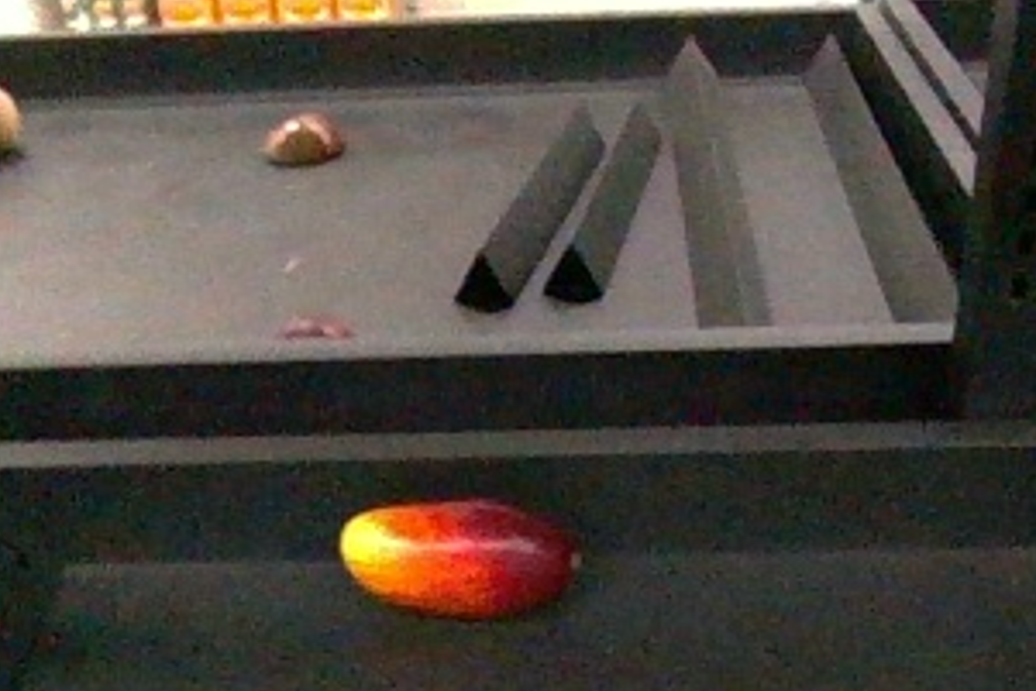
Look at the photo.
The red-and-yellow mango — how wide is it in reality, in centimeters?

6.5 cm

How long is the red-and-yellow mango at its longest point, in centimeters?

13.0 cm

